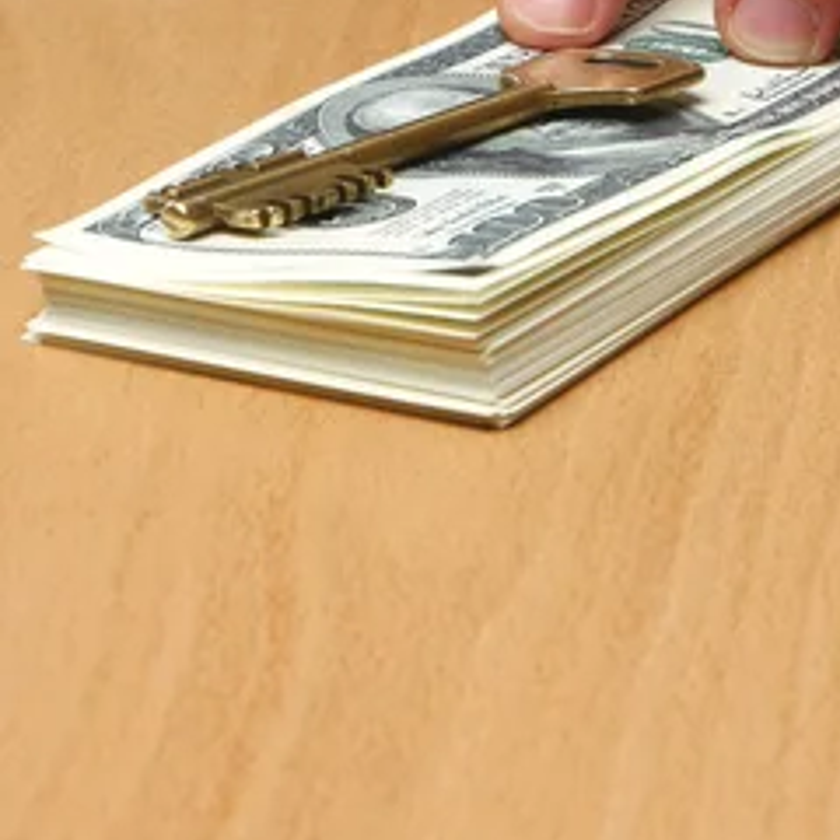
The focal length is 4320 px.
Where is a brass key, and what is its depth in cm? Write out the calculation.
Pixel: (411, 141)
Edge pixels: (166, 225), (691, 64)
Size in the image = sqrt((691 - 166)**2 + (225 - 64)**2) = 549 px
Actual size ~ 7.3 cm
Depth = focal length * actual size / size in the image = 4320 * 7.3 / 549 = 57.4 cm
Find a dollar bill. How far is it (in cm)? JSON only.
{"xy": [512, 208], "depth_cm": 56.3}
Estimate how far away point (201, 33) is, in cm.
64.2
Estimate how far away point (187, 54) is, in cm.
63.5
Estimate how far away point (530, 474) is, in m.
0.53
